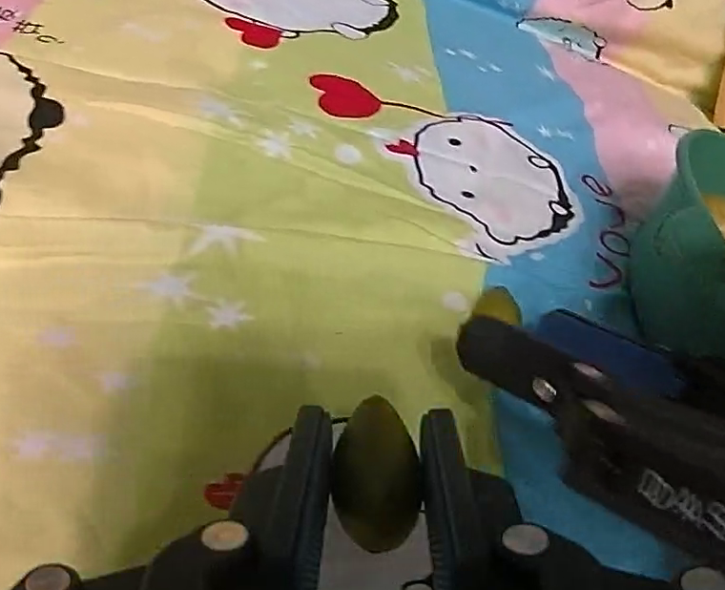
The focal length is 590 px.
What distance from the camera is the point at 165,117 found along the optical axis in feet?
0.803

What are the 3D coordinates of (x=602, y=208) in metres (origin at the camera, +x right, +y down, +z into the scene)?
(0.144, -0.052, 0.329)

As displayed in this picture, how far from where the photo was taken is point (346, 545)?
160mm

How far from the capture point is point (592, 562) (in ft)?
0.233

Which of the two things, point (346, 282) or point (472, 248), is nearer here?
point (346, 282)

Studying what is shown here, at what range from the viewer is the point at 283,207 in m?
0.236

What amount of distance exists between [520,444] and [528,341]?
0.196 ft

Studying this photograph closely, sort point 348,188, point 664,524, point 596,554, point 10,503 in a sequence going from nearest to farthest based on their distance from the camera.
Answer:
point 664,524 < point 10,503 < point 596,554 < point 348,188

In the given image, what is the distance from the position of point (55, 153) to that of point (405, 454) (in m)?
0.187

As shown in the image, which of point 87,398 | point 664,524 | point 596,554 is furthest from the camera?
point 596,554

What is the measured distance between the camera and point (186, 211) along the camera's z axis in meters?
0.217

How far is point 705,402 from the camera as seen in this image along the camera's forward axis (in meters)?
0.175

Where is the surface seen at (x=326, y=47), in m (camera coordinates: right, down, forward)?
(-0.023, -0.151, 0.335)

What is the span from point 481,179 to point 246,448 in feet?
0.643

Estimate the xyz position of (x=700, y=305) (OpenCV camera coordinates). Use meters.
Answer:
(0.140, 0.005, 0.214)

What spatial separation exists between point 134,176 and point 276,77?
0.111 meters

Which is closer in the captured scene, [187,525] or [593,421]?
[593,421]

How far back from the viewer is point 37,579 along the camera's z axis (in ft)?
0.217

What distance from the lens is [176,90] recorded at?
10.24 inches

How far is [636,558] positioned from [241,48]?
0.313 metres

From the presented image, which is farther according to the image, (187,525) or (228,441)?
(228,441)

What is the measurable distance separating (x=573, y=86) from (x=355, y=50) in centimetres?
19.5

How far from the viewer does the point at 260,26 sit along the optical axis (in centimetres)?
32.4
